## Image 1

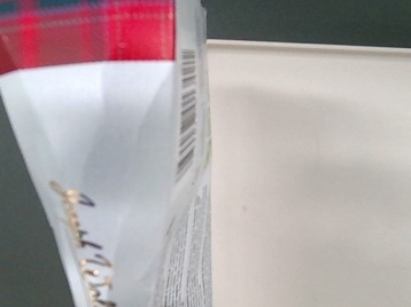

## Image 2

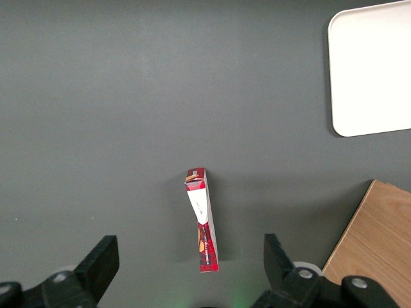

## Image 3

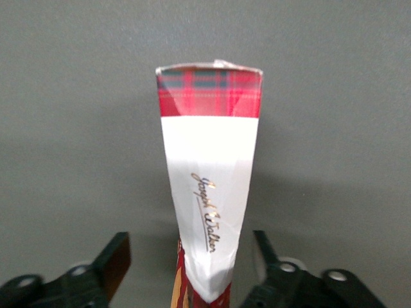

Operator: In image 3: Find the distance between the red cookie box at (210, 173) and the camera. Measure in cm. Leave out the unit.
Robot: 9.4
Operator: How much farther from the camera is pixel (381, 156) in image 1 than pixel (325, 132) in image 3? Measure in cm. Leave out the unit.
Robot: 16.2
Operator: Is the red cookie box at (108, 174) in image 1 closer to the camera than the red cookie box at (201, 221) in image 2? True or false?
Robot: true
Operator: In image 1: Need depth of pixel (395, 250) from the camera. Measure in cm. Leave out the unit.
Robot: 36.7
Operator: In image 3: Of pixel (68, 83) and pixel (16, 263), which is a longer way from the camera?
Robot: pixel (16, 263)
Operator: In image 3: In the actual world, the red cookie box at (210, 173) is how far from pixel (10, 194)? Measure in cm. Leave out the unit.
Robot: 20.8
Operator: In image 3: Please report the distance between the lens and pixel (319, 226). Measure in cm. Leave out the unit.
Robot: 21.0
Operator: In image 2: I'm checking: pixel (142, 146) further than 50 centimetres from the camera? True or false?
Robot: true
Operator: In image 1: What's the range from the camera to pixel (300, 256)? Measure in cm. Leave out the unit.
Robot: 36.9
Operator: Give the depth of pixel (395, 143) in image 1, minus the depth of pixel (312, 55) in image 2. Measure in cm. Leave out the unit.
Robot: -18.8
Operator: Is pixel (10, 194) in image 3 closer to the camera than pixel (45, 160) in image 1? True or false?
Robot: false
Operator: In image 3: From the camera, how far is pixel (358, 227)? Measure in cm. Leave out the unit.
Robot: 21.0
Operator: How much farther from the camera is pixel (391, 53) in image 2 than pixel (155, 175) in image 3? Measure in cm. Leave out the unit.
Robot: 33.1
